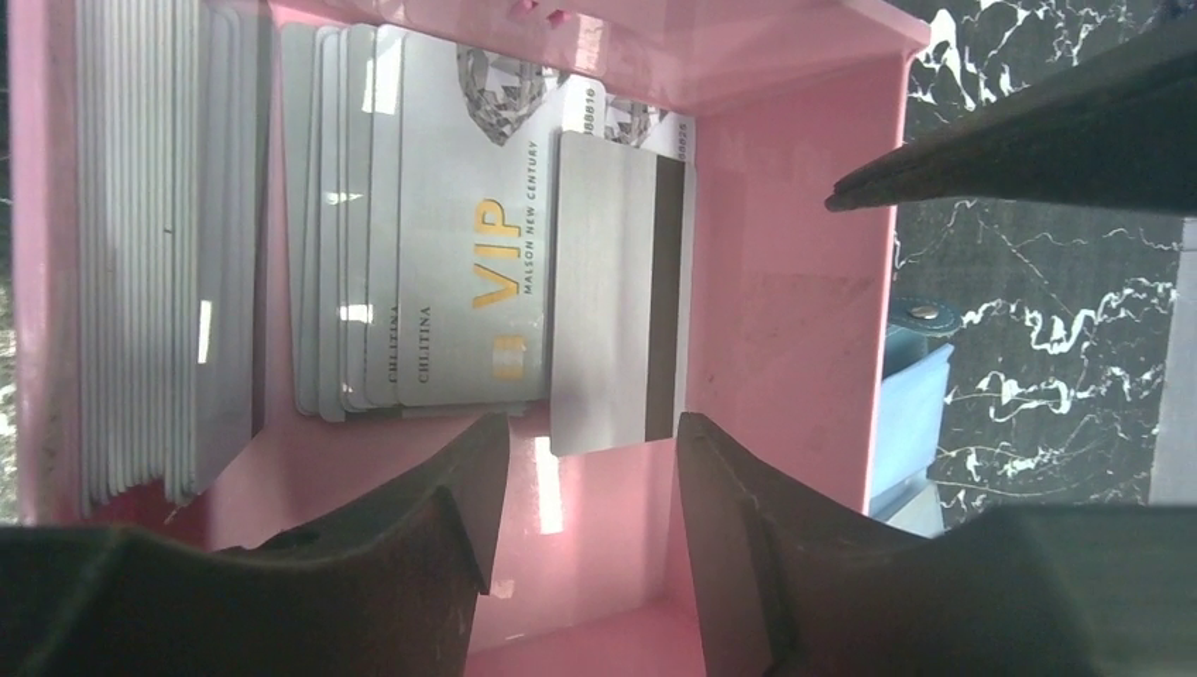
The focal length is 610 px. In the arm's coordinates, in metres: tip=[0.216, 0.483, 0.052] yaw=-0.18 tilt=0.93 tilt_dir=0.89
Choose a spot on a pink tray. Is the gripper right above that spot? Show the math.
Pink tray: at (784, 69)
Where the gripper would land: (533, 405)
Gap right in the image ≈ 0.037 m
Gap up in the image ≈ 0.079 m
Image right, in the arm's axes = (cos(yaw), sin(yaw)) = (cos(-0.18), sin(-0.18)) = (0.984, -0.179)
Image up, in the arm's axes = (-sin(yaw), cos(yaw)) = (0.179, 0.984)
Move = gap right × image right + gap up × image up = 0.037 × (0.984, -0.179) + 0.079 × (0.179, 0.984) = (0.051, 0.071) m
New position = tip + move = (0.216, 0.483) + (0.051, 0.071) = (0.267, 0.554) m
Distance to move = √(0.051² + 0.071²) = 0.087 m
Lined up (within 0.02 m)? 0.087 ≥ 0.02, so no
